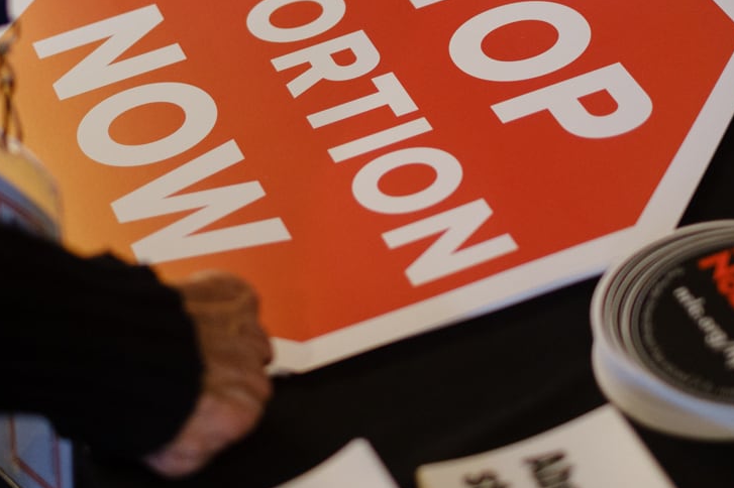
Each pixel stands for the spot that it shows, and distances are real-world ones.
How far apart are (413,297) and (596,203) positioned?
13 cm

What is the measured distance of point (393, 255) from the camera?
79 centimetres

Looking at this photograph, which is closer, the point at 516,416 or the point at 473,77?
the point at 516,416

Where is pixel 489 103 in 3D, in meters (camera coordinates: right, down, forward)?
(0.08, -0.09, 0.86)

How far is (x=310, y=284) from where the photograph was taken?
78cm

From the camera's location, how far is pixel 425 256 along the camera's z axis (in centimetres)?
78

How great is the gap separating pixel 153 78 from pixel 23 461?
0.91ft

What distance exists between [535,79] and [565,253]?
15 cm

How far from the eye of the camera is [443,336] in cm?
75

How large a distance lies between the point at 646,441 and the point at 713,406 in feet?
0.15

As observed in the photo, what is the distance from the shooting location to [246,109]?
2.88 feet

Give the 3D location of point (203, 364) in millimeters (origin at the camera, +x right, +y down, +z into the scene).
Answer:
(-82, 60, 656)

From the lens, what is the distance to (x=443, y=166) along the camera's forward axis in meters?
0.83

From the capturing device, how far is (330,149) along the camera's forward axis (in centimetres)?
85

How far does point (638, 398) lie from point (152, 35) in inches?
17.7

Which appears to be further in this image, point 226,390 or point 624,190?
point 624,190

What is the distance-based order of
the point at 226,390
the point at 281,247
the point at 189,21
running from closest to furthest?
the point at 226,390 → the point at 281,247 → the point at 189,21

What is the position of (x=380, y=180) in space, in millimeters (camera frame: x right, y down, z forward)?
(8, -40, 825)

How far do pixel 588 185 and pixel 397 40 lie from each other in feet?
0.61

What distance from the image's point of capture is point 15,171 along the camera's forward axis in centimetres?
69

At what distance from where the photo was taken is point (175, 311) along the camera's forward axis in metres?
0.64

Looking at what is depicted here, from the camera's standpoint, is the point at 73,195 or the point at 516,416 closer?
the point at 516,416

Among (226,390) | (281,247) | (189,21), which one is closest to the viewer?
(226,390)
